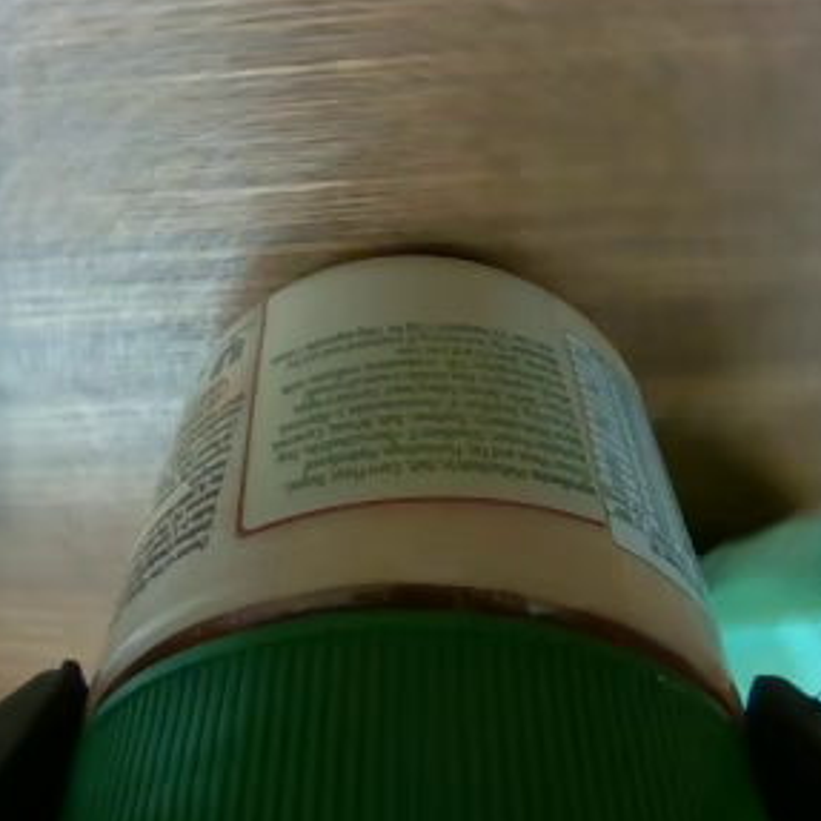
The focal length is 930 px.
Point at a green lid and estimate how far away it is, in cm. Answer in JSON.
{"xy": [356, 753], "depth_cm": 6.0}
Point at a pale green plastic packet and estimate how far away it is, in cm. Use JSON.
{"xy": [813, 622], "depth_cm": 12.2}
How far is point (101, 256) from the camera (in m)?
0.122
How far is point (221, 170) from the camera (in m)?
0.114
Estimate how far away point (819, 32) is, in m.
0.102
